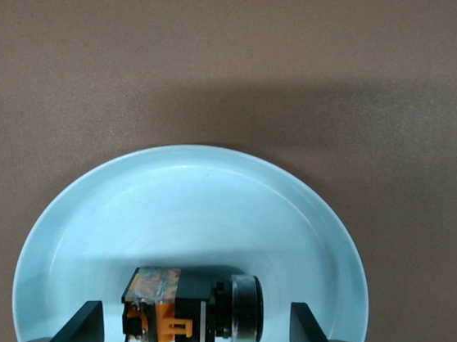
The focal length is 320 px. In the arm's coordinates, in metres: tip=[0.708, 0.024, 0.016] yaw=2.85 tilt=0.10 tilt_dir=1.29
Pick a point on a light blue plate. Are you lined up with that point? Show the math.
Light blue plate: pixel (179, 206)
Going straight down, the gripper lands at: (196, 319)
Error right in the image: about -0.008 m
Error up in the image: about 0.057 m
Image right, in the arm's axes = (cos(yaw), sin(yaw)) = (cos(2.85), sin(2.85)) = (-0.958, 0.287)
Image up, in the arm's axes = (-sin(yaw), cos(yaw)) = (-0.287, -0.958)
Move = error right * image right + error up * image up = -0.008 * (-0.958, 0.287) + 0.057 * (-0.287, -0.958) = (-0.009, -0.057) m
Target = tip + move = (0.708, 0.024) + (-0.009, -0.057) = (0.699, -0.033) m
Distance to move = sqrt((-0.009)^2 + (-0.057)^2) = 0.058 m
Lined up (within 0.02 m)? 0.058 >= 0.02, so no
